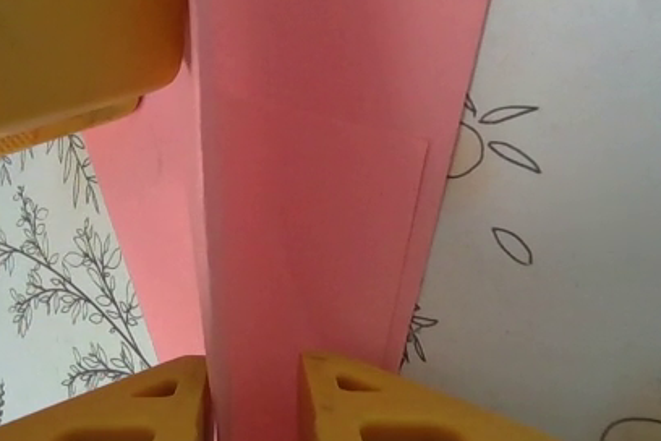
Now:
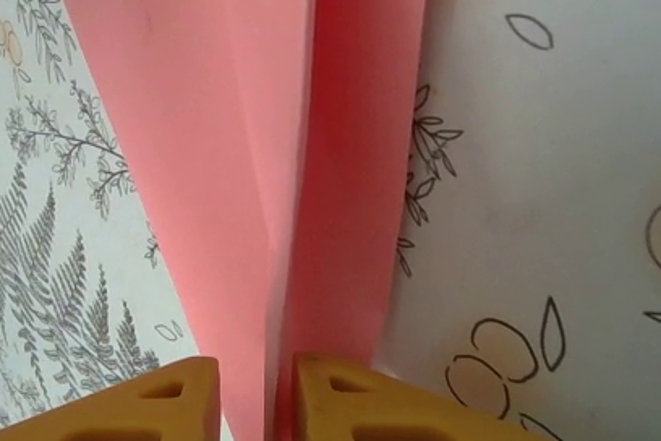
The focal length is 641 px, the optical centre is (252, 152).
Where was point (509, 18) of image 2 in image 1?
[495, 231]
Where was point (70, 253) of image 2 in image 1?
out of view
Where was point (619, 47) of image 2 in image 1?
[589, 276]
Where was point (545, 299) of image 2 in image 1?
out of view
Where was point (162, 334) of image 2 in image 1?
out of view
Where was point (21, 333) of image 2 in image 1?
out of view
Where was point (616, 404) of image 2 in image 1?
out of view
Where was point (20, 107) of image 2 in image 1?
out of view
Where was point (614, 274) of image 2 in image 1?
out of view
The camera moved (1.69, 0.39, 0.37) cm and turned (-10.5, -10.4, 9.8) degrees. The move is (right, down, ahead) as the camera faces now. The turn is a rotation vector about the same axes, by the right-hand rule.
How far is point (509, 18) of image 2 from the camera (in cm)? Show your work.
In image 1: (495, 231)
Lens distortion: small
Corrected for the turn = (495, 231) rotated by (10.5, 10.4, -9.8) degrees = (640, 58)
Shift in x = 640 − 509 = 131 px
Pixels from centre = 640 − 252 = 388 px
Depth = (focal length × move right − pixels from centre × move ahead) ÷ shift = (641 × 1.69 − 388 × 0.37) ÷ 131 = (1083.29 − 143.56) ÷ 131 = 939.73 ÷ 131 = 7.2 cm
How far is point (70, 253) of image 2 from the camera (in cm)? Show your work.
In image 1: out of view, so can't triangulate
Estimated depth ≈ 18.6 cm
